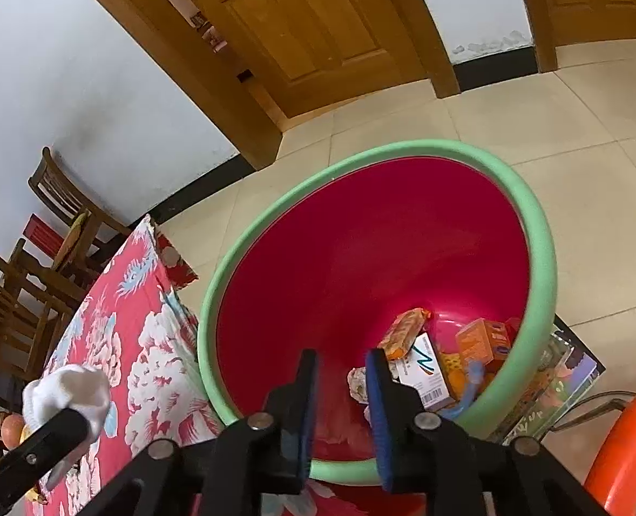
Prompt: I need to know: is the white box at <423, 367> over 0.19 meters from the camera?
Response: Yes.

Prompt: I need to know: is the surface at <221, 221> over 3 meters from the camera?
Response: No.

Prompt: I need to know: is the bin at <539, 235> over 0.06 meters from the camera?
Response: Yes.

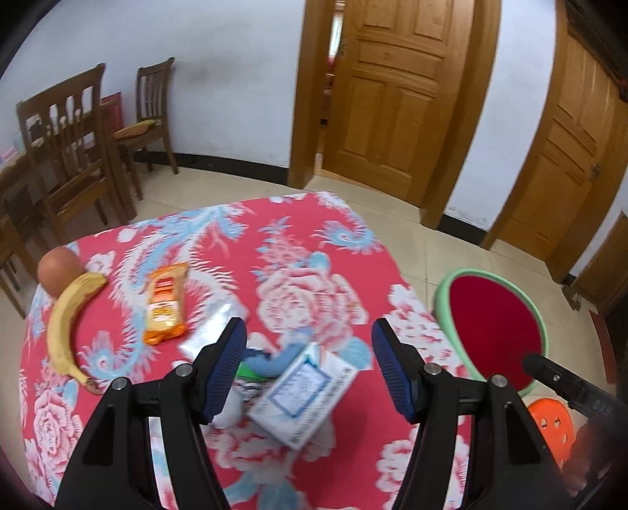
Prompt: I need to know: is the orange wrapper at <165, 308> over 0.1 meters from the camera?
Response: Yes.

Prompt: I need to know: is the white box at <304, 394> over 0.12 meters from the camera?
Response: Yes.

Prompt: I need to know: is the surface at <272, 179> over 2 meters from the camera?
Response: No.

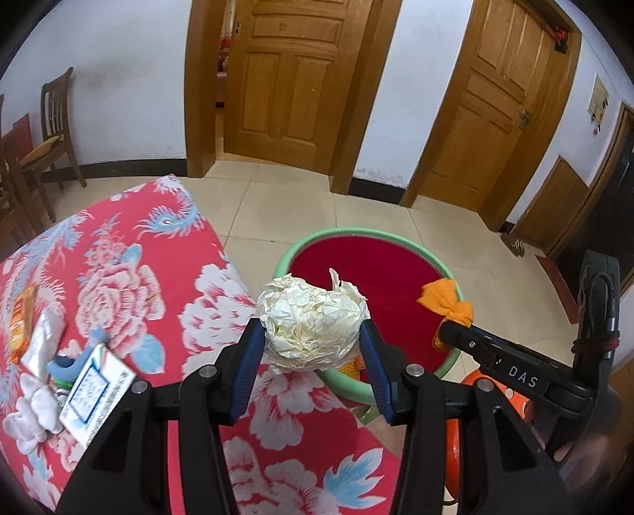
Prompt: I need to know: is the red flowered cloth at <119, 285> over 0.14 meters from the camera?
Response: Yes.

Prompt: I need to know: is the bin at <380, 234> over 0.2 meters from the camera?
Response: Yes.

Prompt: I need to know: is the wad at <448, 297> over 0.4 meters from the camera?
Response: No.

